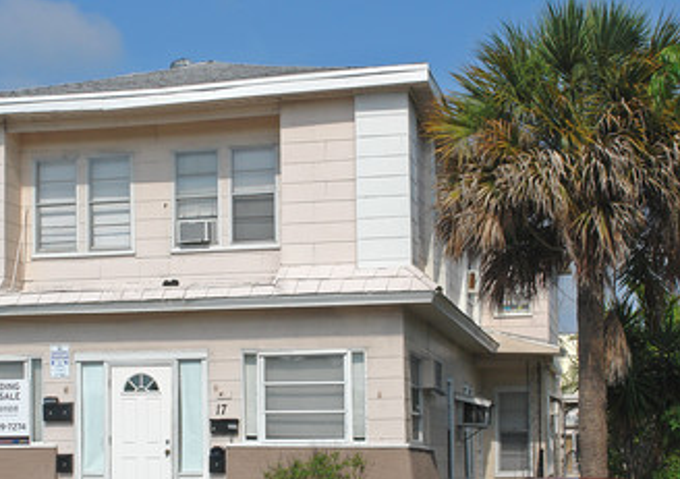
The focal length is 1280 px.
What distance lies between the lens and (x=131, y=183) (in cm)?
1883

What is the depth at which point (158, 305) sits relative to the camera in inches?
689

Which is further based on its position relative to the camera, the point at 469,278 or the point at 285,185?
the point at 469,278

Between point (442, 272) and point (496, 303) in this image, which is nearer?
point (496, 303)

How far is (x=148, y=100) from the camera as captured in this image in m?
18.1

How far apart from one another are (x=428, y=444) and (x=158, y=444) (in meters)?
3.93

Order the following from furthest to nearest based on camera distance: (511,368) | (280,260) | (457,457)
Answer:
(511,368) → (457,457) → (280,260)

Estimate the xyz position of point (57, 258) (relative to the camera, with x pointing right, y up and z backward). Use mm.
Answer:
(-4202, -274, -18833)

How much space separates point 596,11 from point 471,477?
414 inches

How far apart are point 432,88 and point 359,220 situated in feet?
6.80

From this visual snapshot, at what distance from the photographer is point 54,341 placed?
18117 millimetres

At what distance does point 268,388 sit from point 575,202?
190 inches

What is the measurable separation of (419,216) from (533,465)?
10885mm

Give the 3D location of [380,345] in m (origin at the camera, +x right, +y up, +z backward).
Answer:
(0.54, -1.41, -17.02)

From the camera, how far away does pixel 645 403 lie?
65.0ft

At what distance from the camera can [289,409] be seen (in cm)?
1737

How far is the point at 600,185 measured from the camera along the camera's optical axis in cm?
1592

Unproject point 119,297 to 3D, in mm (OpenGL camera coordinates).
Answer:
(-3077, -807, -17693)

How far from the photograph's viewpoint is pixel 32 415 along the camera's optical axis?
59.2ft

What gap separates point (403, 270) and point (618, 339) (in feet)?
10.5

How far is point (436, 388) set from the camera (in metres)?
19.4

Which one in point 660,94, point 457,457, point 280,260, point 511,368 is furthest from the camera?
point 511,368
